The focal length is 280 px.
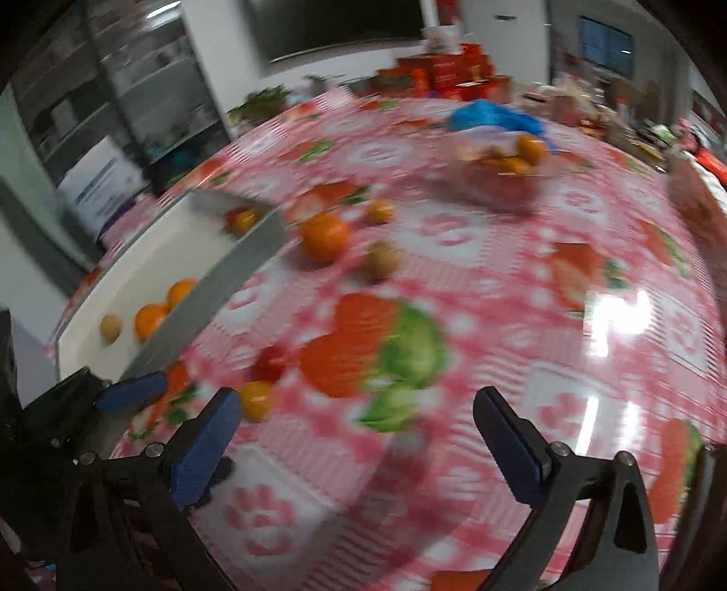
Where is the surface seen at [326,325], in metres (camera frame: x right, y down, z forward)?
(-0.019, 0.010, 0.185)

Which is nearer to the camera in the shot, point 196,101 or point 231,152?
point 231,152

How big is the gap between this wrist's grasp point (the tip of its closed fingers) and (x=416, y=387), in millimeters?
39

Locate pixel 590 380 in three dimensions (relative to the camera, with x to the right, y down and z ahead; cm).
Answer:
(14.5, 4.3, 12.3)

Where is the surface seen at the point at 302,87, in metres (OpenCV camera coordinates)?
(-0.386, -1.610, 1.520)

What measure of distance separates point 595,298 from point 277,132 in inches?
21.23

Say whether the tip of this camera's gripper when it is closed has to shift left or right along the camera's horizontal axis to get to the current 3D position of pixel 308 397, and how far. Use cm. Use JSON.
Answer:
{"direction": "left", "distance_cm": 2.9}

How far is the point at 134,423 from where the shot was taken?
0.164 m

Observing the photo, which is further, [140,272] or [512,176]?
[140,272]

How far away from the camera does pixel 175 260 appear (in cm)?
27.2

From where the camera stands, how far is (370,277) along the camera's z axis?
0.202 metres

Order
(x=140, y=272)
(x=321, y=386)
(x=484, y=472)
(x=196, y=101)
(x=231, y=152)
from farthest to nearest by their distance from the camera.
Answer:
(x=196, y=101), (x=231, y=152), (x=140, y=272), (x=321, y=386), (x=484, y=472)

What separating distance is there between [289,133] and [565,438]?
576mm

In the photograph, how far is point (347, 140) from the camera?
0.376 meters

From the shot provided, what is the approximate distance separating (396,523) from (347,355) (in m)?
0.102

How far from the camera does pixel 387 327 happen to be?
0.576ft

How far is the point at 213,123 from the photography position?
110.3 centimetres

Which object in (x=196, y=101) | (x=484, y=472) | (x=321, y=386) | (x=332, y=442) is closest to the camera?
(x=484, y=472)

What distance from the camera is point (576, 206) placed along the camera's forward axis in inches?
8.31

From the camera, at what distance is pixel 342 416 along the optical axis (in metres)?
0.148

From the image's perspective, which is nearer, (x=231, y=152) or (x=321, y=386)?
(x=321, y=386)

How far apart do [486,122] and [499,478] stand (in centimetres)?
44.3

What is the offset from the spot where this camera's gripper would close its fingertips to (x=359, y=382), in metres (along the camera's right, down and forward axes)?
(0.001, 0.005, 0.029)

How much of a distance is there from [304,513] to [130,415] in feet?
0.555

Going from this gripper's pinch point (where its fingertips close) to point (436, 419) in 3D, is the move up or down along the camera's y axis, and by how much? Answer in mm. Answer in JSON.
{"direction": "down", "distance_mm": 22}

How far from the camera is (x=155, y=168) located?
3.354 ft

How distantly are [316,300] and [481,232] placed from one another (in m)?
0.145
